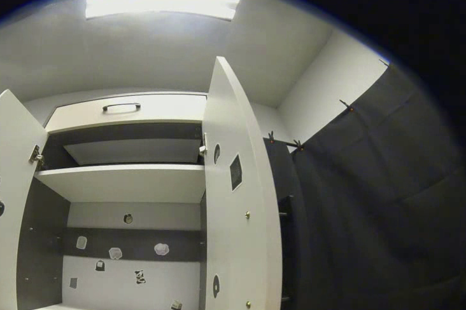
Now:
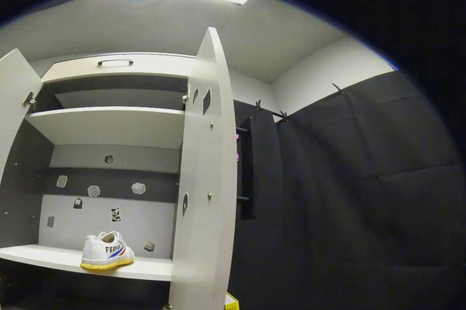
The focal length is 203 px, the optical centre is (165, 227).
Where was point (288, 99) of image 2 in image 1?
[297, 124]
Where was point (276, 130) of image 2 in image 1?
[293, 162]
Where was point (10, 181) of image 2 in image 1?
[27, 247]
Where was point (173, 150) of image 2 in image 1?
[195, 204]
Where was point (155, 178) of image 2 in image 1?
[177, 238]
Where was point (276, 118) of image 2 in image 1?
[291, 148]
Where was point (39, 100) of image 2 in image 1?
[46, 154]
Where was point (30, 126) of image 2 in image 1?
[41, 184]
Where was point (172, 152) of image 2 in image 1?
[193, 207]
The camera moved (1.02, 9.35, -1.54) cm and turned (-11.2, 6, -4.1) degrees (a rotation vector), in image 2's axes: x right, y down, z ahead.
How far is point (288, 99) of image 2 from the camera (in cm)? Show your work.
Match in image 1: (297, 124)
Lens distortion: too large to triangulate
Depth ≈ 120.1 cm
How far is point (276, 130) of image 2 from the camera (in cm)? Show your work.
Match in image 1: (293, 162)
Lens distortion: too large to triangulate
Depth ≈ 88.9 cm
